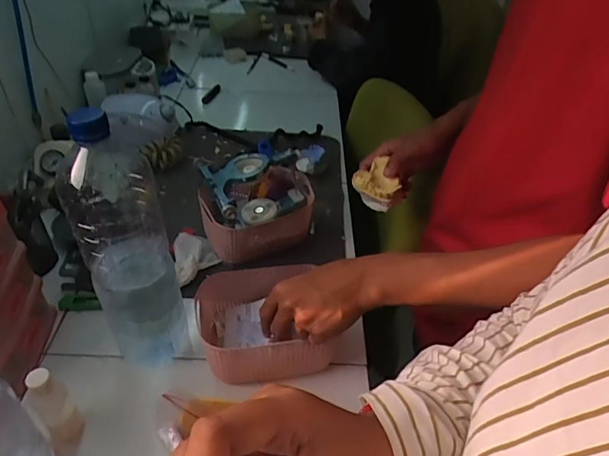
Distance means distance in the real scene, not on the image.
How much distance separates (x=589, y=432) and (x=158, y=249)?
43.2 cm

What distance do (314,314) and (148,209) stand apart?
0.21m

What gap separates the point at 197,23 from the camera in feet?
4.94

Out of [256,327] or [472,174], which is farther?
[256,327]

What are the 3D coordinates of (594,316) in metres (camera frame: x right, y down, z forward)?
(0.119, 0.036, 0.187)

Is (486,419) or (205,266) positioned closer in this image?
(486,419)

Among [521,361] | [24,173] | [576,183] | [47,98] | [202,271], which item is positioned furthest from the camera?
[47,98]

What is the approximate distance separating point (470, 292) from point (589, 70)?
0.666 feet

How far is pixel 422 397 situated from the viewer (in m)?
0.26

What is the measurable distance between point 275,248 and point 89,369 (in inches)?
11.43

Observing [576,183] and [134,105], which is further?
[134,105]

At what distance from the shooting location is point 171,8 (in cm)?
136.1

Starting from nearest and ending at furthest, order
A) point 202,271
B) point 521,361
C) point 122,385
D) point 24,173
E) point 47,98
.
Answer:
point 521,361 → point 122,385 → point 202,271 → point 24,173 → point 47,98

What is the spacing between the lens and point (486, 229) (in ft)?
1.73

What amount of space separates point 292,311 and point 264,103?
0.93 metres

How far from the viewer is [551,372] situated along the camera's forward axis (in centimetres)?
19.2

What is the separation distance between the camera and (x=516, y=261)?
396 mm

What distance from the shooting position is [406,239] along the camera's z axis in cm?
74.9

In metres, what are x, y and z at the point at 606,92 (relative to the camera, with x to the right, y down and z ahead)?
(0.232, -0.104, 0.353)

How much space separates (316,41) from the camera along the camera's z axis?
1.28m

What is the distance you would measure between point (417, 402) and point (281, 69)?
1.17m

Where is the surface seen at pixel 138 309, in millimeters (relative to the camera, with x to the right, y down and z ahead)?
(-175, 86, 482)

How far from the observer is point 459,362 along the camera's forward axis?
30.5 centimetres
